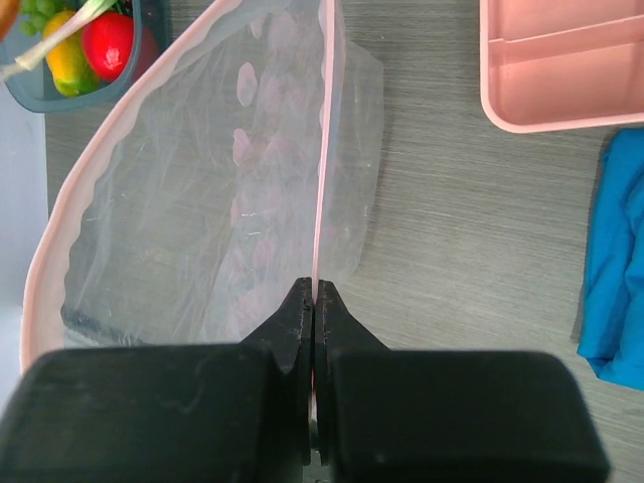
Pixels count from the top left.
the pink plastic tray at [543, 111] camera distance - 32.7 cm
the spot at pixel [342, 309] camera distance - 11.0 cm
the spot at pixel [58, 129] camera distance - 59.0 cm
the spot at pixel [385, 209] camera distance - 40.2 cm
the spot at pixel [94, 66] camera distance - 44.3 cm
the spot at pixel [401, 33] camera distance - 36.6 cm
